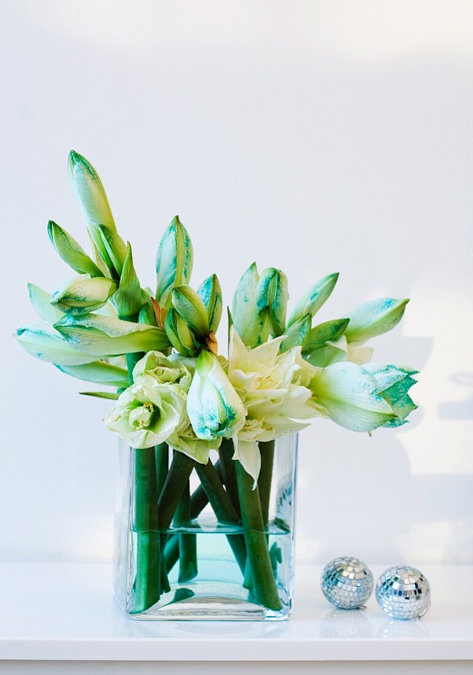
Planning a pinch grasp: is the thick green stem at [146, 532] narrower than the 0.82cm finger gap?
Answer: No
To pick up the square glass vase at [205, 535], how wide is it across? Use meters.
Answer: 0.147m
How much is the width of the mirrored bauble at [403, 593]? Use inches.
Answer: 1.9in
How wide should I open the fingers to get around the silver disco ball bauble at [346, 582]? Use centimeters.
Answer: 4.8cm
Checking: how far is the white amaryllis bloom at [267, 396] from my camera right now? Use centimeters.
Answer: 91.1cm
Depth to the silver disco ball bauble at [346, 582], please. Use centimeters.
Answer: 102.2cm
